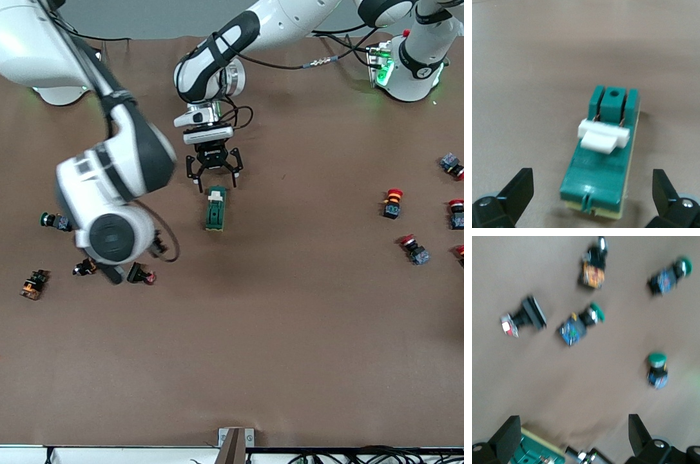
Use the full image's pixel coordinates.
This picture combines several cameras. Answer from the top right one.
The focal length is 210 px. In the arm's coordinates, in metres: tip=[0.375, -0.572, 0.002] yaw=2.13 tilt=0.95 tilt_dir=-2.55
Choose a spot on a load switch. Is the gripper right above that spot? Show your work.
Load switch: at (601, 159)
Spot straight below the gripper: (592, 180)
Gap right in the image ≈ 0.008 m
Gap up in the image ≈ 0.008 m
Image right, in the arm's axes = (cos(yaw), sin(yaw)) = (cos(2.13), sin(2.13)) = (-0.531, 0.848)
Image up, in the arm's axes = (-sin(yaw), cos(yaw)) = (-0.848, -0.531)
Move = gap right × image right + gap up × image up = 0.008 × (-0.531, 0.848) + 0.008 × (-0.848, -0.531) = (-0.011, 0.003) m
Goal = tip + move = (0.375, -0.572) + (-0.011, 0.003) = (0.364, -0.569) m
Distance to move = √((-0.011)² + 0.003²) = 0.011 m
Lined up (within 0.02 m)? 0.011 < 0.02, so yes
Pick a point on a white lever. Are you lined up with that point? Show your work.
White lever: at (602, 136)
Spot straight below the gripper: (592, 180)
Gap right in the image ≈ 0.010 m
Gap up in the image ≈ 0.018 m
Image right, in the arm's axes = (cos(yaw), sin(yaw)) = (cos(2.13), sin(2.13)) = (-0.531, 0.848)
Image up, in the arm's axes = (-sin(yaw), cos(yaw)) = (-0.848, -0.531)
Move = gap right × image right + gap up × image up = 0.010 × (-0.531, 0.848) + 0.018 × (-0.848, -0.531) = (-0.021, -0.001) m
Goal = tip + move = (0.375, -0.572) + (-0.021, -0.001) = (0.354, -0.573) m
Distance to move = √((-0.021)² + (-0.001)²) = 0.021 m
Lined up (within 0.02 m)? 0.021 ≥ 0.02, so no
